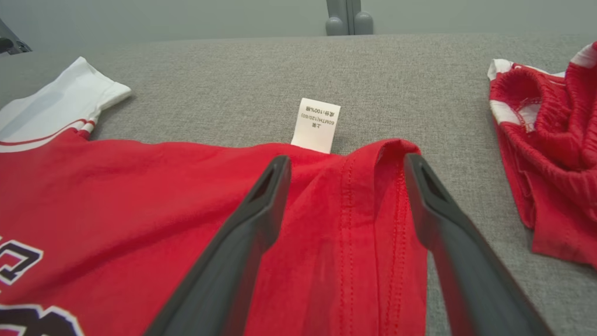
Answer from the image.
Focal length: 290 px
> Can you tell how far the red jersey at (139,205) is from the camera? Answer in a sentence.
The range from the camera to the red jersey at (139,205) is 0.166 metres.
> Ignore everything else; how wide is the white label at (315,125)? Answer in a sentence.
To grasp the white label at (315,125), the gripper must open about 0.024 metres.
